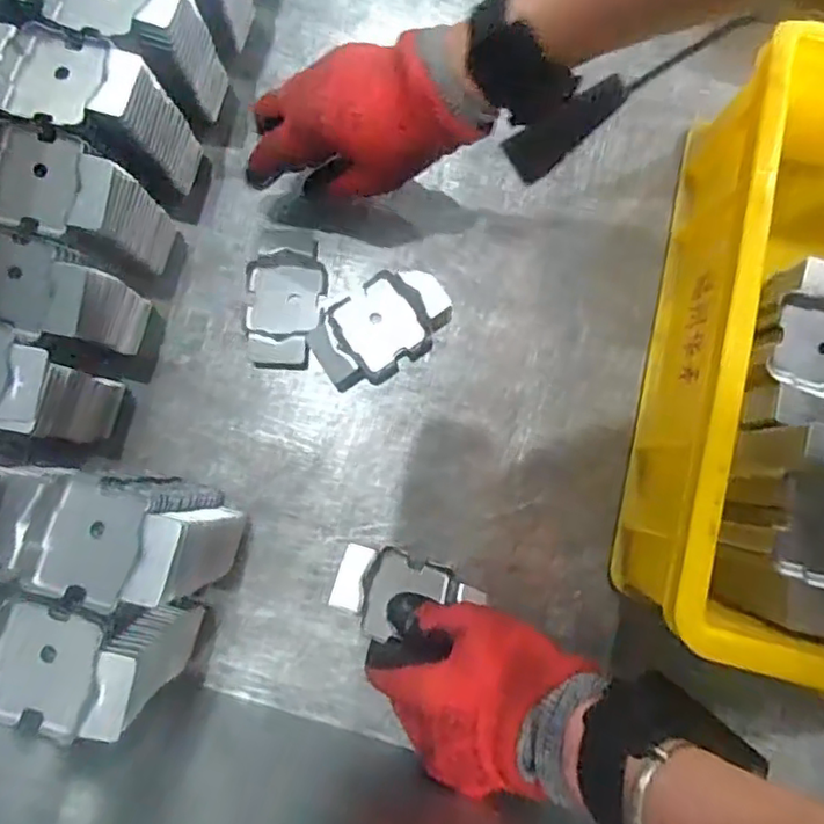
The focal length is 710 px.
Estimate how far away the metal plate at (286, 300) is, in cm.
47.8
